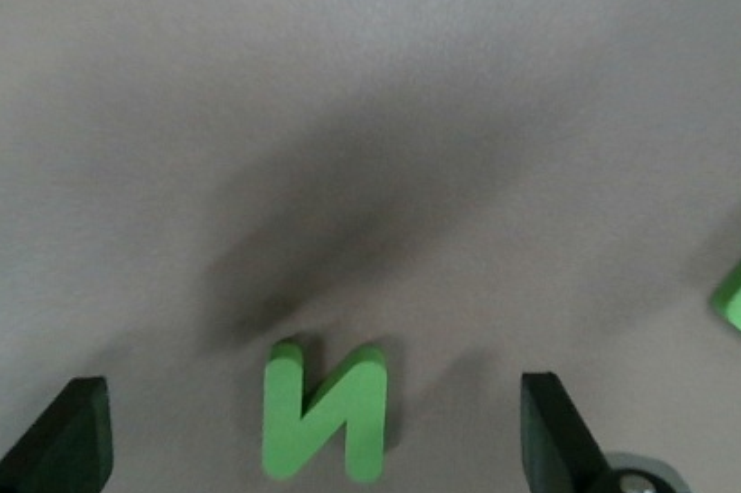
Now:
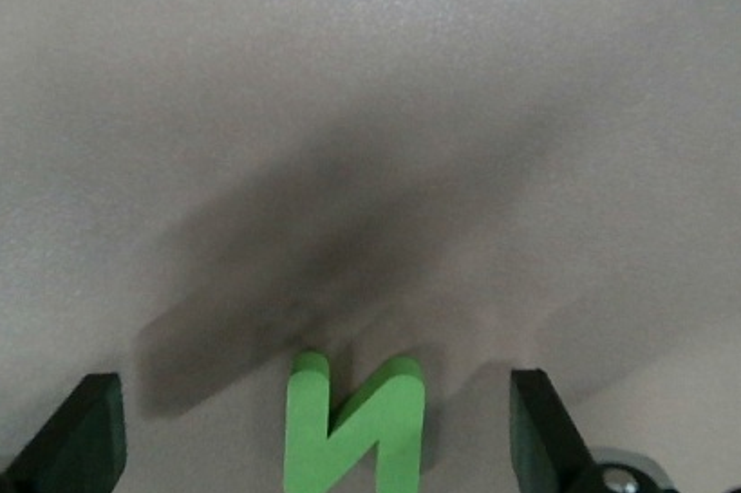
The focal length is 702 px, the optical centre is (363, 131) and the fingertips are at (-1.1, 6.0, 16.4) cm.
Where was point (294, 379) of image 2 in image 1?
[271, 367]
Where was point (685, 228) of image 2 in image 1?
[618, 229]
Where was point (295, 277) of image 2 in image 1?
[278, 273]
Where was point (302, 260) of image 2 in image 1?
[287, 258]
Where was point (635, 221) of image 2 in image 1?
[573, 223]
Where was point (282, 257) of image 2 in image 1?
[270, 254]
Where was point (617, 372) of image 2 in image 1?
[561, 359]
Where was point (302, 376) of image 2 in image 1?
[278, 364]
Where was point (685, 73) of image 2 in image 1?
[615, 91]
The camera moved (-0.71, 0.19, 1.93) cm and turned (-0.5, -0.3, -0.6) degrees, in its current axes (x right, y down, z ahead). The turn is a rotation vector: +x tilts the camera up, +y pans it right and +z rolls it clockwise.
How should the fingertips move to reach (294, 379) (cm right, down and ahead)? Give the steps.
Match in image 1: (271, 367)
Lens distortion: small
Without the rotation = (271, 367) rotated by (0.5, 0.3, 0.6) degrees = (273, 359)
Parallax in x = 273 − 294 = -21 px
Pixels from centre = 273 − 363 = -90 px
Depth = (focal length × move right − pixels from centre × move ahead) / parallax = (702 × (-0.71) − (-90) × 1.93) / (-21) = (-498.42 − (-173.7)) / (-21) = -324.72 / (-21) = 15.5 cm
Right of the camera = (x − centre x) × depth / focal length = (294 − 363) × 15.5 / 702 = -1.5 cm
Down from the camera = (y − centre y) × depth / focal length = (379 − 131) × 15.5 / 702 = 5.5 cm
From the fingertips = (right, down, depth) − fingertips = (-1.5, 5.5, 15.5) − (-1.1, 6.0, 16.4) = (-0.4, -0.5, -0.9) cm
If I closed now, would that point be between the fingertips? yes
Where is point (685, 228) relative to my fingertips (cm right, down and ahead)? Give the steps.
Match in image 1: (618, 229)
Lens distortion: small
Without the rotation = (618, 229) rotated by (0.5, 0.3, 0.6) degrees = (621, 226)
Parallax in x = 621 − 685 = -64 px
Pixels from centre = 621 − 363 = 258 px
Depth = (focal length × move right − pixels from centre × move ahead) / parallax = (702 × (-0.71) − 258 × 1.93) / (-64) = (-498.42 − 497.94) / (-64) = -996.36 / (-64) = 15.6 cm
Right of the camera = (x − centre x) × depth / focal length = (685 − 363) × 15.6 / 702 = 7.2 cm
Down from the camera = (y − centre y) × depth / focal length = (228 − 131) × 15.6 / 702 = 2.2 cm
From the fingertips = (right, down, depth) − fingertips = (7.2, 2.2, 15.6) − (-1.1, 6.0, 16.4) = (8.3, -3.8, -0.8) cm
If I closed now, would that point be between the fingertips? no
